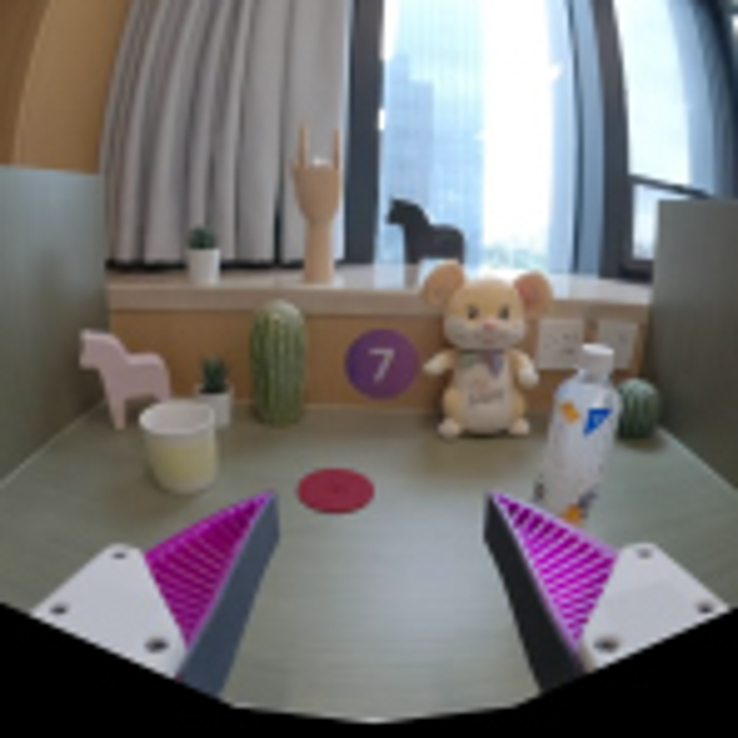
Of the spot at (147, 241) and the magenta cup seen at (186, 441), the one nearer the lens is the magenta cup seen at (186, 441).
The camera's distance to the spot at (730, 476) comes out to 43.6cm.
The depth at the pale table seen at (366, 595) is 34.7cm.
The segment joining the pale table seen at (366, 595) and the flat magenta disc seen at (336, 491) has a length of 16.9cm.
